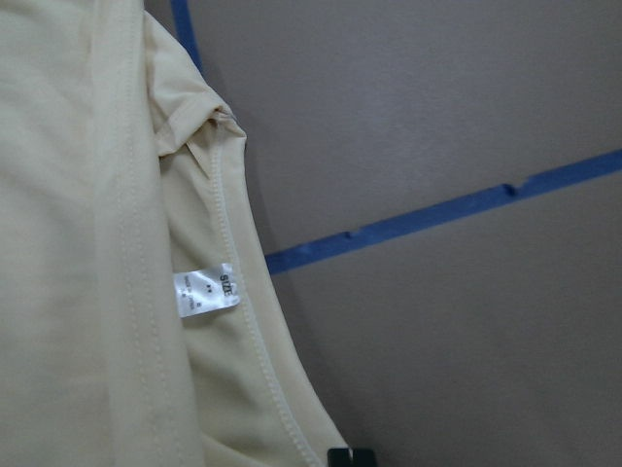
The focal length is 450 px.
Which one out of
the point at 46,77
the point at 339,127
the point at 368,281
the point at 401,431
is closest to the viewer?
the point at 401,431

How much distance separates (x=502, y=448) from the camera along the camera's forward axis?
0.17 metres

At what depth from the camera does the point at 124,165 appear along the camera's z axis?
0.22 meters

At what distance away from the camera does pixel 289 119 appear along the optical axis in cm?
23.5

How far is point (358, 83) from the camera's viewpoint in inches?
9.41

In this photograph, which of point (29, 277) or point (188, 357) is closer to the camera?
point (188, 357)

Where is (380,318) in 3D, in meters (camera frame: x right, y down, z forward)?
(0.029, 0.037, 0.190)

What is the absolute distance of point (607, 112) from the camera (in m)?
0.22

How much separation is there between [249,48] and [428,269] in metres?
0.16

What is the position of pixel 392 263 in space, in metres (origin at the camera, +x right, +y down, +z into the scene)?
(0.035, 0.014, 0.198)

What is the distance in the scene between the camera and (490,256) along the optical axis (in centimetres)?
19.6

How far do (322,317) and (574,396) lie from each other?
0.335ft

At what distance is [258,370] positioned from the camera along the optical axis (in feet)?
0.61

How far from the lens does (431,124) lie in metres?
0.22

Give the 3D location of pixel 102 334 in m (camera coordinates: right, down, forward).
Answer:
(-0.090, 0.044, 0.192)

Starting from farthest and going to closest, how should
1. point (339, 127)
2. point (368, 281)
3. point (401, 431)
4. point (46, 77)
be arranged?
point (46, 77), point (339, 127), point (368, 281), point (401, 431)

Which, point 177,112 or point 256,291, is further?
point 177,112

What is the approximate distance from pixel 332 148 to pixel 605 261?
0.13 m

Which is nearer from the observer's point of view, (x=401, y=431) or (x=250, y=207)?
(x=401, y=431)

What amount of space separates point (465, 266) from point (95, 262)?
17.0cm

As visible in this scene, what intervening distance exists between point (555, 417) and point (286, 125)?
176 mm

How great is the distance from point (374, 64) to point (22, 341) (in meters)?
0.22

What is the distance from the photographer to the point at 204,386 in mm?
192
